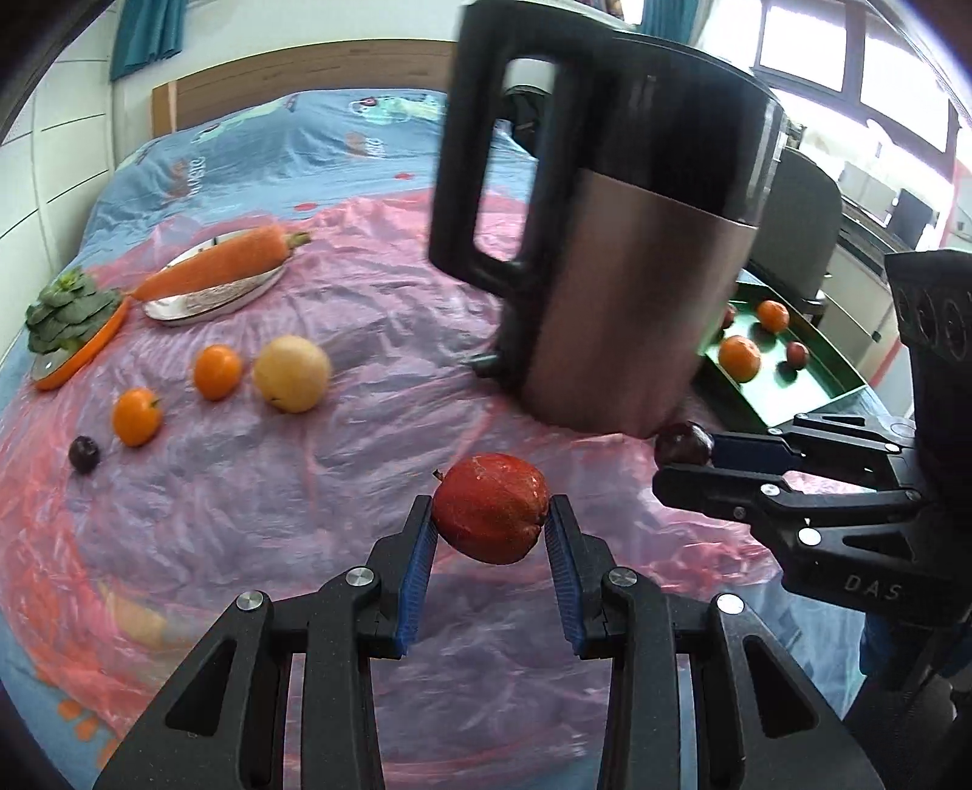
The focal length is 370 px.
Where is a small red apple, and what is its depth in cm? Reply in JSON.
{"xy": [491, 503], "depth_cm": 10.1}
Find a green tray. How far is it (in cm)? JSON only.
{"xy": [781, 393], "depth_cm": 29.4}
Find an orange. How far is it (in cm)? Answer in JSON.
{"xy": [217, 371], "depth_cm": 20.5}
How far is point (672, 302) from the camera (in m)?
0.167
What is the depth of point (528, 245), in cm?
18.9
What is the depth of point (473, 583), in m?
0.158
